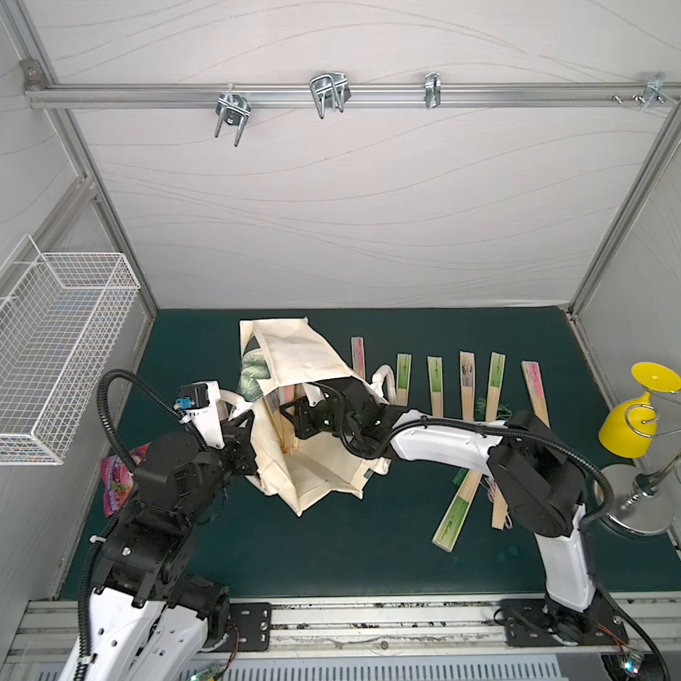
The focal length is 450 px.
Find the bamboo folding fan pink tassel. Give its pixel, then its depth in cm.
(466, 360), 112.5 cm
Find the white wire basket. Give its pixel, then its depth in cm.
(22, 379), 70.0 cm
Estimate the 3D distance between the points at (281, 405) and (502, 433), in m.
0.455
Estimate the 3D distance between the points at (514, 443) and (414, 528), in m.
0.385
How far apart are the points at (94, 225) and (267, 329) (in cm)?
50.5
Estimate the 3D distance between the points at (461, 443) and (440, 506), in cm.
36.1
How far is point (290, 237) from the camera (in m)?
1.084
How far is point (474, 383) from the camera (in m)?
1.080
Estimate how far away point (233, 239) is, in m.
1.085
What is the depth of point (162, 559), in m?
0.474
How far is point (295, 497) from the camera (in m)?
0.703
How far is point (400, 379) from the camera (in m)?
1.085
